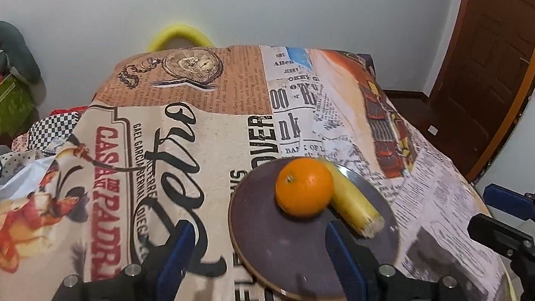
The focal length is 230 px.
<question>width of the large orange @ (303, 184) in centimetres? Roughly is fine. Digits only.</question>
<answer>6</answer>
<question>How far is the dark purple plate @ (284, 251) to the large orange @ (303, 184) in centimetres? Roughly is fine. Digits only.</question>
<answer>7</answer>
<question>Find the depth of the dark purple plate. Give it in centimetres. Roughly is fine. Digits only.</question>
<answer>22</answer>
